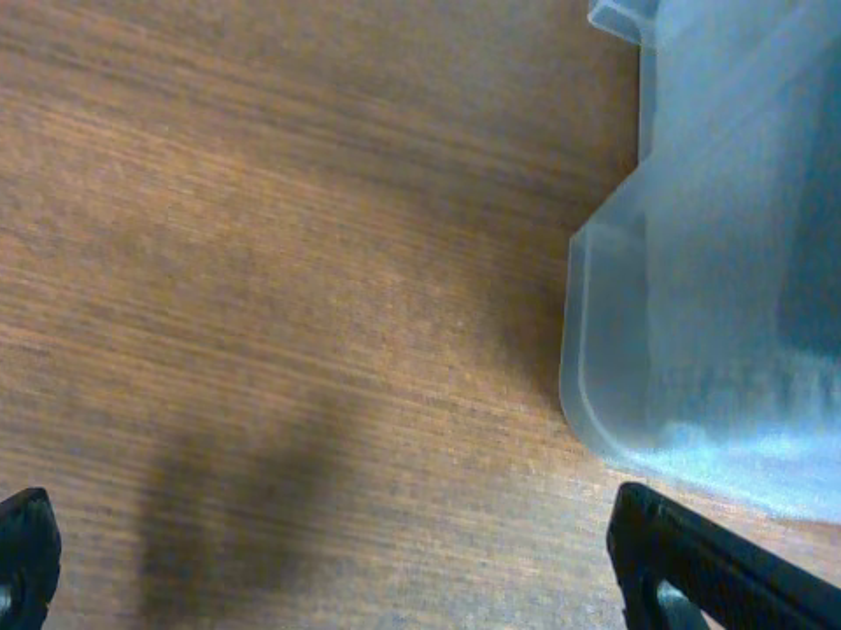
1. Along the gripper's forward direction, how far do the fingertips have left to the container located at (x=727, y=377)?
25 mm
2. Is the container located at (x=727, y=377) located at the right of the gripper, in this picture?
yep
